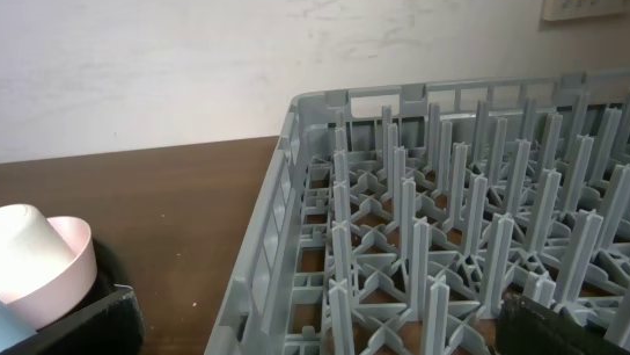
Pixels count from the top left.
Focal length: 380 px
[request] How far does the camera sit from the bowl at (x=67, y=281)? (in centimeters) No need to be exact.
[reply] It's 31 centimeters away.
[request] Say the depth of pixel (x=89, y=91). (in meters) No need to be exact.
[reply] It's 0.60 meters away.
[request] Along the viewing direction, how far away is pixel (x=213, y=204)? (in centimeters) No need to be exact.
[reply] It's 47 centimeters away.
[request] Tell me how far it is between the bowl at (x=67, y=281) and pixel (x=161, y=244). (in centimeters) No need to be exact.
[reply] They're about 11 centimeters apart.
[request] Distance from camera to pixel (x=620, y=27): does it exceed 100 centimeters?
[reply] No.
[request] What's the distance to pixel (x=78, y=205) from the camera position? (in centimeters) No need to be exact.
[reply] About 50 centimeters from the camera.
